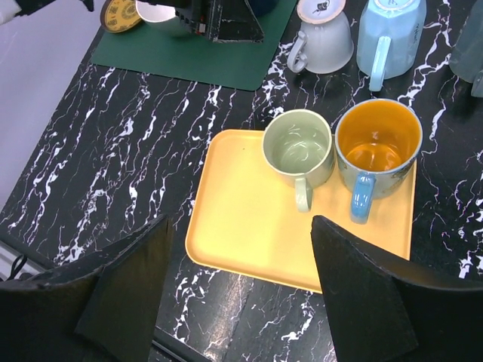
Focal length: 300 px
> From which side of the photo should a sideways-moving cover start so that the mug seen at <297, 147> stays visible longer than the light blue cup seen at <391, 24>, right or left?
right
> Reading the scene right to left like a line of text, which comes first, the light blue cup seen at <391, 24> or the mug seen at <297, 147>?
the light blue cup
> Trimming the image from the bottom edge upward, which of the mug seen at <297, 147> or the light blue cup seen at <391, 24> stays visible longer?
the light blue cup
